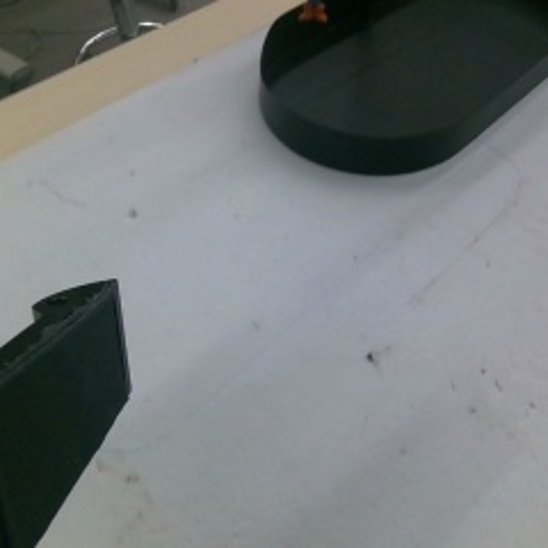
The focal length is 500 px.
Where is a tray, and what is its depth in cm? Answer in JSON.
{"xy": [391, 81], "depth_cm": 35.5}
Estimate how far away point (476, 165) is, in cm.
30.8
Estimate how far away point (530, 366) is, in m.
0.23
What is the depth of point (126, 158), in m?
0.30
